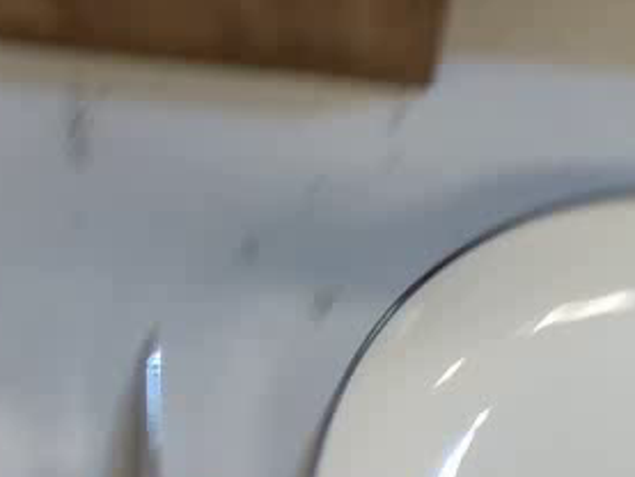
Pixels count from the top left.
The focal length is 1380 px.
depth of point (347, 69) approx. 0.396 m
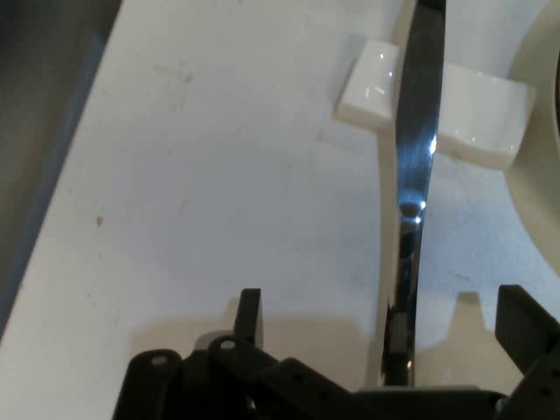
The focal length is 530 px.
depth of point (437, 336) approx. 0.210 m
